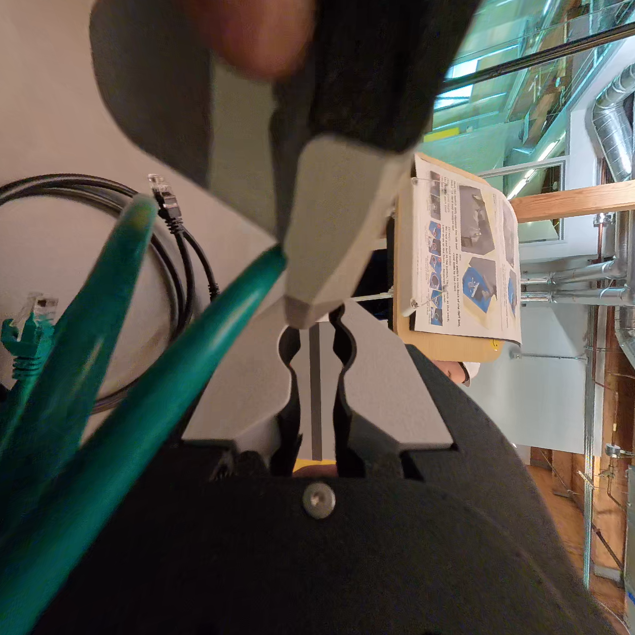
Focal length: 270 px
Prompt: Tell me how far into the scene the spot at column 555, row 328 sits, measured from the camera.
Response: Approx. 3.75 metres

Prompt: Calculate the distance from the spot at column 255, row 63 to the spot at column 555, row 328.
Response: Approx. 5.00 metres

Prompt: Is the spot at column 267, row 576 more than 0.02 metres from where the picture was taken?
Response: Yes

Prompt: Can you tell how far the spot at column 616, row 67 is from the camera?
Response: Approx. 2.44 metres

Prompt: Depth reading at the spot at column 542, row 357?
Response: Approx. 3.82 metres

